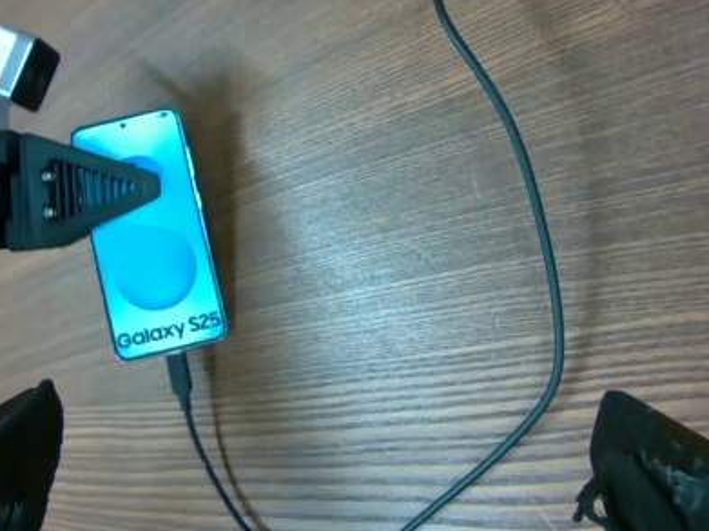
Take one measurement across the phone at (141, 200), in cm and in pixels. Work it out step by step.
True size ≈ 14.3 cm
Edges: (124, 119), (174, 351)
Apparent size = √((174 - 124)² + (351 - 119)²) = 237 px
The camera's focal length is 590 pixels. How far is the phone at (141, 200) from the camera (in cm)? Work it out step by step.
Depth = focal length × true size / apparent size = 590 × 14.3 / 237 = 35.6 cm
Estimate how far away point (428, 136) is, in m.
0.291
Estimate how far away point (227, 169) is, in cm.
37.4
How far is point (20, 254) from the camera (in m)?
0.520
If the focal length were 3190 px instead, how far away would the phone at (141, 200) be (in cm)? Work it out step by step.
Depth = focal length × true size / apparent size = 3190 × 14.3 / 237 = 192.5 cm
